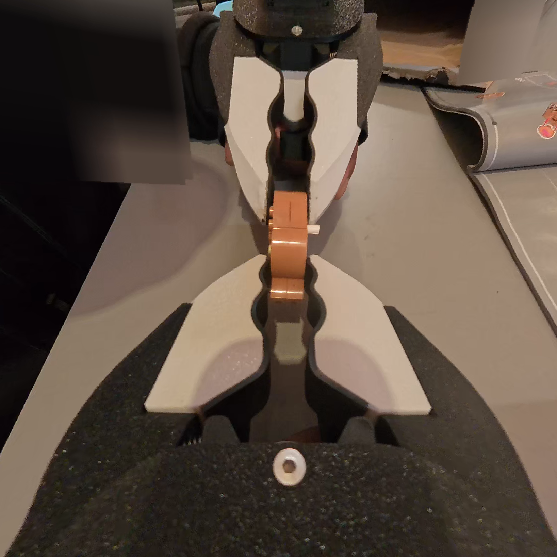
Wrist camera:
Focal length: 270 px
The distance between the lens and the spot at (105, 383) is 69 mm.
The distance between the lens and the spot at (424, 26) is 382 mm.
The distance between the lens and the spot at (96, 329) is 200 mm.
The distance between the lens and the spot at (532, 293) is 167 mm.
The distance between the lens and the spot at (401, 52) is 351 mm.
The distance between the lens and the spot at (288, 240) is 121 mm.
